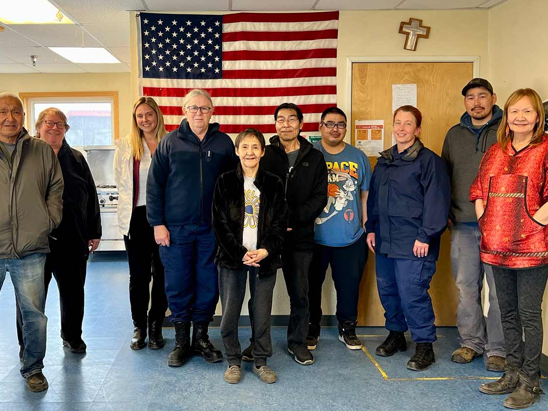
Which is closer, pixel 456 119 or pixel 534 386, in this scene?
pixel 534 386

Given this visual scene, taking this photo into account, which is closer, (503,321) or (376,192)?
(503,321)

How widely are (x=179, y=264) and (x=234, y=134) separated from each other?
139 centimetres

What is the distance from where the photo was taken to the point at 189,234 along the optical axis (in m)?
3.30

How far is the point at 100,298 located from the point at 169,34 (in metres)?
2.80

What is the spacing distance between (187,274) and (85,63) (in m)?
4.97

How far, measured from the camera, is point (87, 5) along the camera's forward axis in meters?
4.13

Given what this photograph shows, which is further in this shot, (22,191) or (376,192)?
(376,192)

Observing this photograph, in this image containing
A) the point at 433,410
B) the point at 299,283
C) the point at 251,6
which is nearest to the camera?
the point at 433,410

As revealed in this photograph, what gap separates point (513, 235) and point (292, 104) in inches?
63.7

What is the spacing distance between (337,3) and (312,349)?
271cm

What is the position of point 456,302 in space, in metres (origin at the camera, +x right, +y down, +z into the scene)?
(1.55, 0.82, 4.29)

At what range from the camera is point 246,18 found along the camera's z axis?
4.20 metres

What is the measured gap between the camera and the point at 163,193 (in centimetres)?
333

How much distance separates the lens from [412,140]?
3354 millimetres

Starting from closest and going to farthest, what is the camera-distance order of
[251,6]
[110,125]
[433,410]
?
[433,410] → [251,6] → [110,125]

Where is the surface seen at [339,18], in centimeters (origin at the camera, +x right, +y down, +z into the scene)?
(55, -156, 420)

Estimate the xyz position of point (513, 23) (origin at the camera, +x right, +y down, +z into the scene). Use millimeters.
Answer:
(1810, -1378, 3825)

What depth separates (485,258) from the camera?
2960 millimetres

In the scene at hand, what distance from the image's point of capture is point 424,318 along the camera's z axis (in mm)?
3366

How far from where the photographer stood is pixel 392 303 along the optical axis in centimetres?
358

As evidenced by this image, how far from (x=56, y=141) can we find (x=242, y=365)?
1.97 meters

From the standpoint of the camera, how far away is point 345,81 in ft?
13.9
